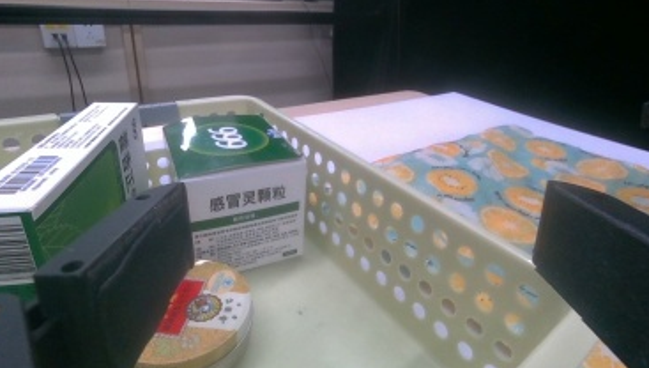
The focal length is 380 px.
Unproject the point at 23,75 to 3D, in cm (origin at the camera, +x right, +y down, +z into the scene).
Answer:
(-93.7, -33.9, 117.2)

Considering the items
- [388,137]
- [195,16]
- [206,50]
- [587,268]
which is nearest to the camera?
[587,268]

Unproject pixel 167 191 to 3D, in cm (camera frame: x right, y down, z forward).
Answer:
(-3.6, 0.2, 8.8)

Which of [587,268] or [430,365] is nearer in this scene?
[587,268]

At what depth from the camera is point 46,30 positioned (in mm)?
1151

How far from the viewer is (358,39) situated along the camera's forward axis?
1.563 metres

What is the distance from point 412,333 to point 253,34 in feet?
5.117

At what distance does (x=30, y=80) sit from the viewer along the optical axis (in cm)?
118.9

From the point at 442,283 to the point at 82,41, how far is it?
4.661 ft

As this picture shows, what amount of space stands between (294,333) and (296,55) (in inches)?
65.00

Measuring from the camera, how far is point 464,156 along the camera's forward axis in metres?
0.434

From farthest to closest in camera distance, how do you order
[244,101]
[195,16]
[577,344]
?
[195,16]
[244,101]
[577,344]

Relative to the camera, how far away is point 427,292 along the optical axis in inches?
7.99

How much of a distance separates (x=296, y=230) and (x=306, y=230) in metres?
0.032

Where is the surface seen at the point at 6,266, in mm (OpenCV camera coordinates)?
(-122, 32, 147)

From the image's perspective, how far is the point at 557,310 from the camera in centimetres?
14.6

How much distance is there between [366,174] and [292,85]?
162.6 centimetres

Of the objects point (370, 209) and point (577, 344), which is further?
point (370, 209)

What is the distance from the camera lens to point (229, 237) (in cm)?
23.5

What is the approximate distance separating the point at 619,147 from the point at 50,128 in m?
0.641

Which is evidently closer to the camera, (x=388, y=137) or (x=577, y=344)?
(x=577, y=344)

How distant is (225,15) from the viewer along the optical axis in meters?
1.148

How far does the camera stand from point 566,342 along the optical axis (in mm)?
121
